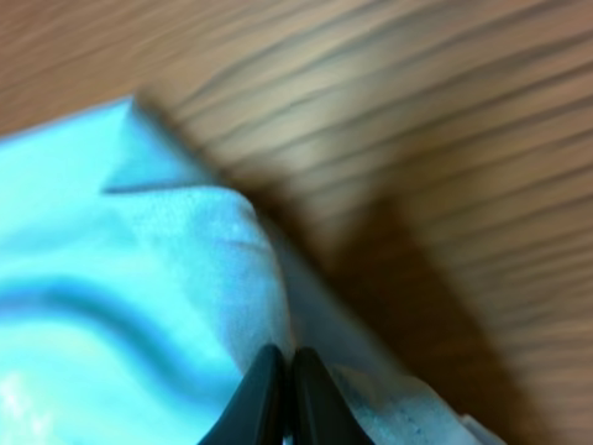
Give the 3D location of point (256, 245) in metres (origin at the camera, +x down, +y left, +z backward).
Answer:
(0.008, 0.014, -0.143)

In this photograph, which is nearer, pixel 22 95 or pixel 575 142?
pixel 575 142

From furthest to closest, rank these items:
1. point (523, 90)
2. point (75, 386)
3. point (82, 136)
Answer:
point (75, 386), point (82, 136), point (523, 90)

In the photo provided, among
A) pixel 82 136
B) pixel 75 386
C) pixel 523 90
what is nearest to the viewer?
pixel 523 90

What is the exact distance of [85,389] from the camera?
0.569ft

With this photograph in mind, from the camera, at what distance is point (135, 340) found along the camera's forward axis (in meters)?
0.163

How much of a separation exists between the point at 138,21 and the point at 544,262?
16.1 cm

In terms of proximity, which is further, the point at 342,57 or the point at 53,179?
the point at 53,179

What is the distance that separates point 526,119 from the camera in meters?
0.126

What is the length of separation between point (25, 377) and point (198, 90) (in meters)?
0.152

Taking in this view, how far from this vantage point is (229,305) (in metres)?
0.149

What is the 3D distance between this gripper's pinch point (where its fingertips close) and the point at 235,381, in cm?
7.3

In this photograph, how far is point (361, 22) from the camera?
0.127 m

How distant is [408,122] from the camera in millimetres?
132

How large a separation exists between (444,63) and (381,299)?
0.270 feet

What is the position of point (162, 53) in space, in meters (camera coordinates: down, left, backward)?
(-0.059, 0.047, -0.138)

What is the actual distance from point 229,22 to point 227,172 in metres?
0.050

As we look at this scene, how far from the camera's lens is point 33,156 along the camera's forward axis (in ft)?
0.499

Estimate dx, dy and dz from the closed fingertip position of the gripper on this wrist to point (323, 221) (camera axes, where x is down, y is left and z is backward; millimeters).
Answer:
(-35, -12, -49)

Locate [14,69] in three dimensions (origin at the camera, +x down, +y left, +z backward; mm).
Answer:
(-58, 107, -148)

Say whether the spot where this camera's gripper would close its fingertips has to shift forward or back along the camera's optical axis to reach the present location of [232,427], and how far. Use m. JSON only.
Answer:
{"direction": "back", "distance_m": 0.037}

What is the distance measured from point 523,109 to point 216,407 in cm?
15.6

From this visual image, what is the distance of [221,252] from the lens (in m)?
0.145

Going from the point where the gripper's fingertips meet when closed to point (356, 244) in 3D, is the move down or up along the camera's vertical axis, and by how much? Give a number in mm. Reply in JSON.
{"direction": "up", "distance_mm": 27}

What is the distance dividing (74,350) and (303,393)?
0.464 ft

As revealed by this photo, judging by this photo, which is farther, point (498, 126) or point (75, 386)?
point (75, 386)

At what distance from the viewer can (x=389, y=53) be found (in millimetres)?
128
